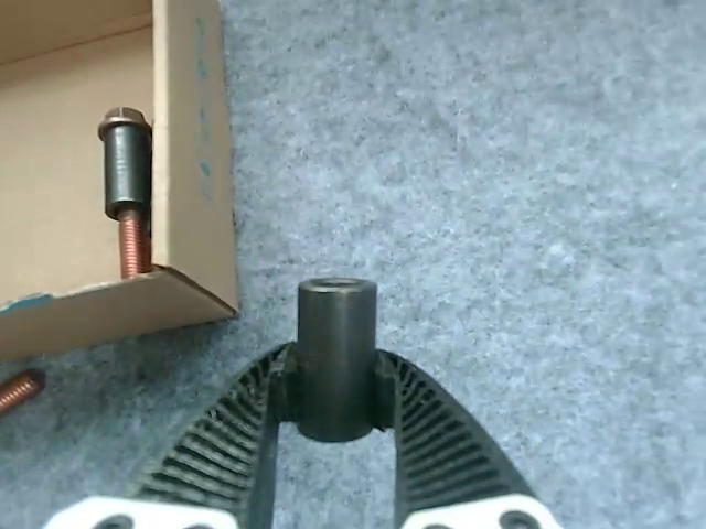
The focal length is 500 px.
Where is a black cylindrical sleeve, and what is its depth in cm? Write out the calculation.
Position in the image: (337, 357)
Opposite edges: (295, 359), (375, 360)
Apparent size = √((375 − 295)² + (360 − 359)²) = 80 px
Actual size ≈ 1.8 cm
Depth = focal length × actual size / apparent size = 500 × 1.8 / 80 = 11.2 cm
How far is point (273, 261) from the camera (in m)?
0.184
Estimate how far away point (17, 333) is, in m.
0.157
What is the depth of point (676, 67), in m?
0.184
